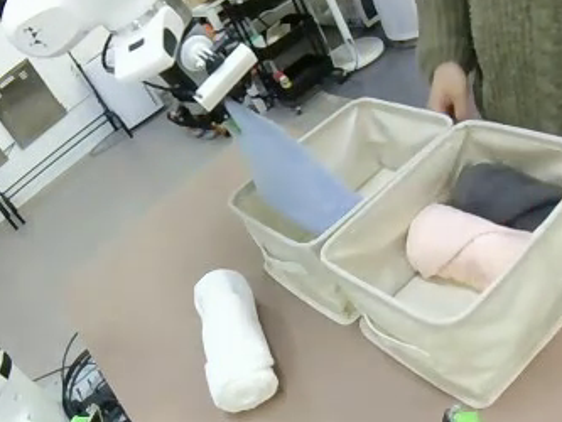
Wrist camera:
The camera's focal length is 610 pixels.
> For my lab report, what is the width of the white towel at [243, 382]? Answer in cm. Leave out the unit.
7.5
> How far does the white towel at [243, 382] lie from the point of view of this shot? Answer in cm. Leave out the unit.
71.7
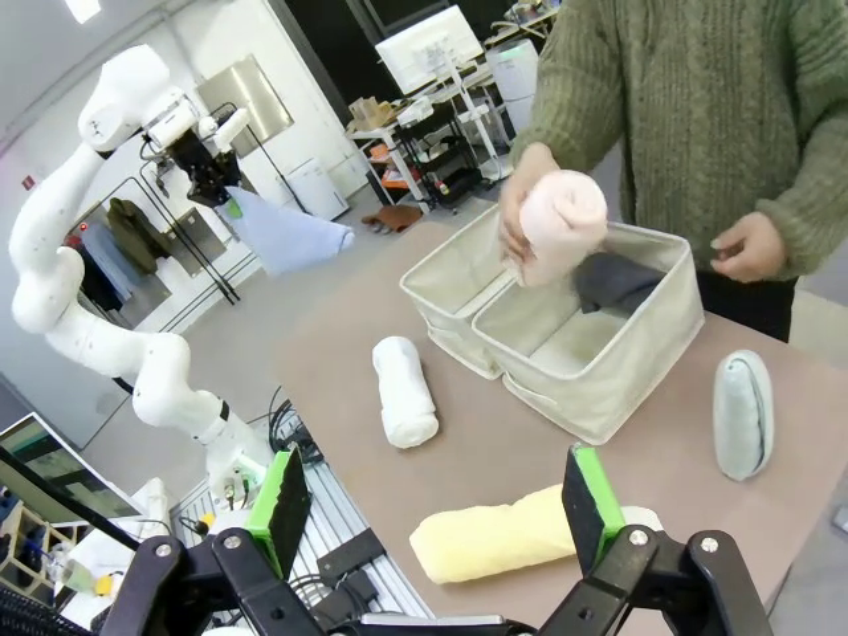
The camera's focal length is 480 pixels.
> How far does the white towel at [411, 423] lie from the point of view of this shot? Answer in cm. Leave out the unit.
71.7
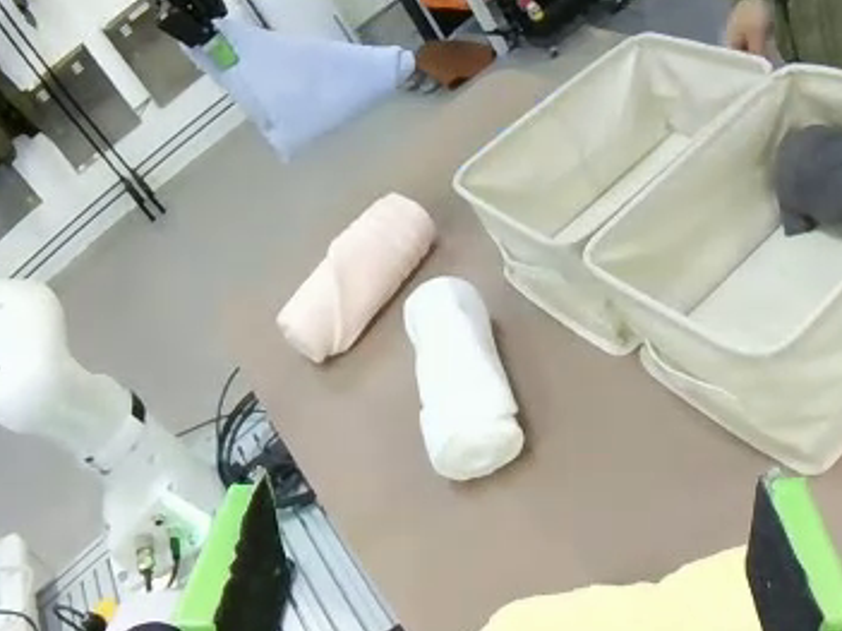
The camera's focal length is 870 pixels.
> How far does the white towel at [473, 433] lie from the point of view of this shot? Answer in cm. Leave out the unit.
71.6
